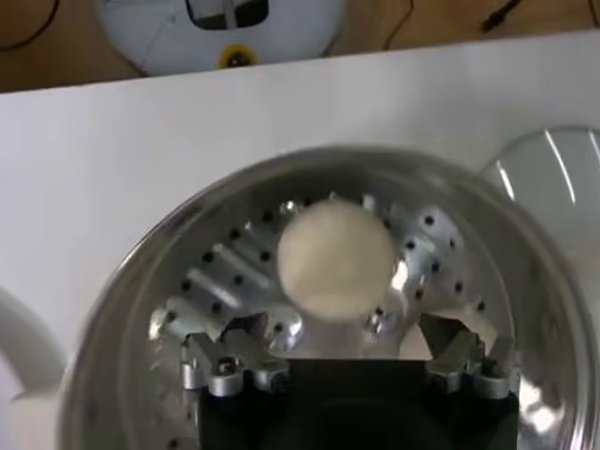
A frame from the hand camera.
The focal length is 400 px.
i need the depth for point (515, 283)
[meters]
about 0.268 meters
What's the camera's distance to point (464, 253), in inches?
about 11.2 inches
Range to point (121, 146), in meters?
about 0.397 meters
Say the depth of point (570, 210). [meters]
about 0.454 meters
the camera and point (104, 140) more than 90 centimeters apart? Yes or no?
no
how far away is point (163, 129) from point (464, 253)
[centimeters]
about 30.2 centimeters
